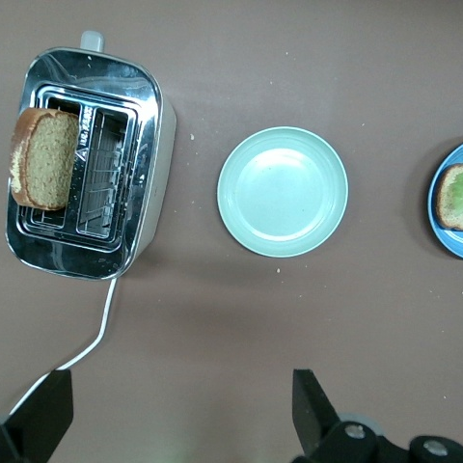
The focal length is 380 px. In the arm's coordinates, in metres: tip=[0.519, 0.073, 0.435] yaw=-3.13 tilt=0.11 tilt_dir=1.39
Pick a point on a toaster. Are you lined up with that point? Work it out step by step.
Toaster: at (90, 240)
Spot straight below the gripper: (207, 220)
Offset right in the picture ≈ -0.128 m
Offset up in the picture ≈ 0.008 m, ignoring height (the point only appears below the landing spot because of the viewpoint)
Picture right, in the arm's axes = (cos(yaw), sin(yaw)) = (cos(-3.13), sin(-3.13)) = (-1.000, -0.012)
Picture up, in the arm's axes = (-sin(yaw), cos(yaw)) = (0.012, -1.000)
Move = offset right · picture right + offset up · picture up = -0.128 · (-1.000, -0.012) + 0.008 · (0.012, -1.000) = (0.128, -0.006) m
Target = tip + move = (0.519, 0.073) + (0.128, -0.006) = (0.647, 0.067) m
Distance to move = √(0.128² + (-0.006)²) = 0.128 m
Lined up (within 0.02 m)? 0.128 ≥ 0.02, so no
